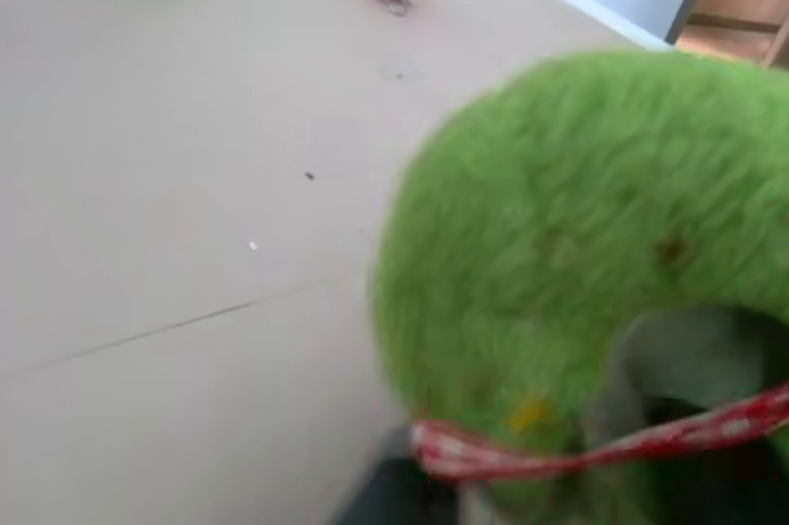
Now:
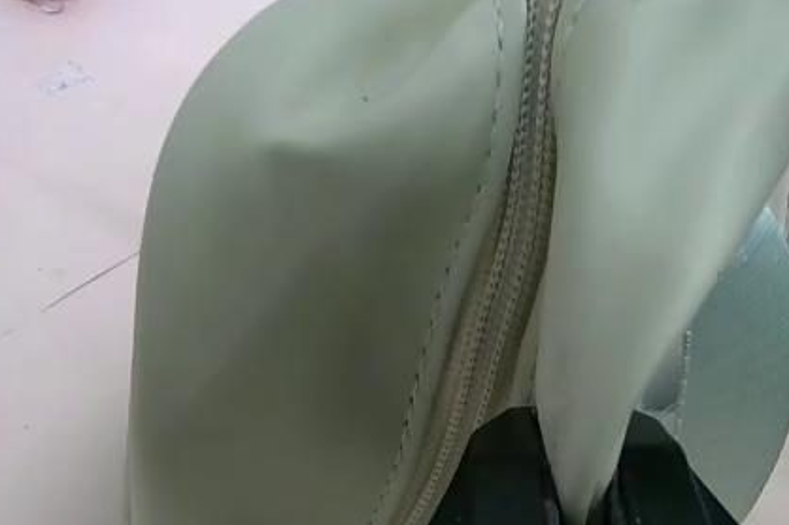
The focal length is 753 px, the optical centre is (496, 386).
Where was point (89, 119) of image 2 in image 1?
[418, 111]
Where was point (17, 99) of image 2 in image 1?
[360, 76]
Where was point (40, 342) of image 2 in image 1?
[357, 297]
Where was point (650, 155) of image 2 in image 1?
out of view
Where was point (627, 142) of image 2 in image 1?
out of view
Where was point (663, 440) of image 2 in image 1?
on the gripper
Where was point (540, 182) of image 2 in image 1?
out of view
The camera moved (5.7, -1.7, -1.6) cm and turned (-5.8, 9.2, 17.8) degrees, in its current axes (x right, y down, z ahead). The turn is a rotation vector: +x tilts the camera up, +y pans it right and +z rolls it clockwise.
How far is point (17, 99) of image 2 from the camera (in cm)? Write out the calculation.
Same point in image 1: (360, 76)
Lens distortion: too large to triangulate
Estimated depth ≈ 36.7 cm
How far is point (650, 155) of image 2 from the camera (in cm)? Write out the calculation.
Same point in image 1: out of view, so can't triangulate
Estimated depth ≈ 8.3 cm
